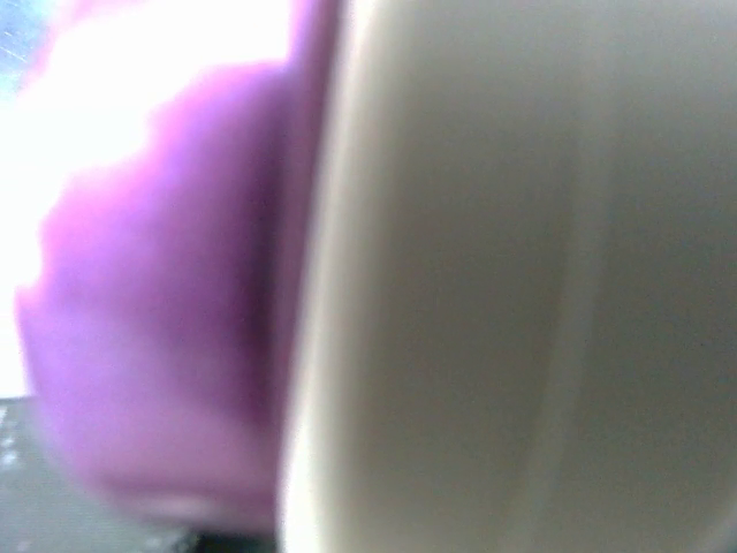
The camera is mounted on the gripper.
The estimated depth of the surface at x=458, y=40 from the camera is 4cm.
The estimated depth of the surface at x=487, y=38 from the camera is 4cm.
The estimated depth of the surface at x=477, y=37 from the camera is 4cm.
